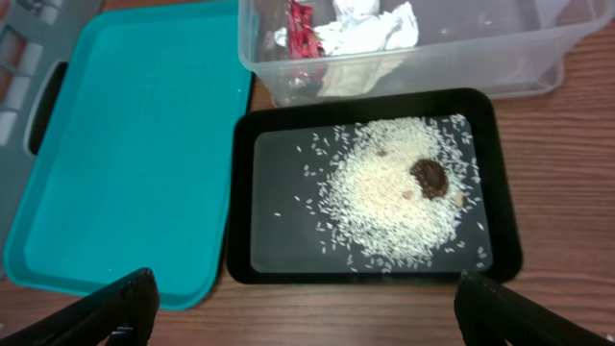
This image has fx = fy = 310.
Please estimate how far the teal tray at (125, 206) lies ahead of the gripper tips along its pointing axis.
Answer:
27.0 cm forward.
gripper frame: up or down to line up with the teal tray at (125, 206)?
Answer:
Down.
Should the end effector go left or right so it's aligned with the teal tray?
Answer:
left
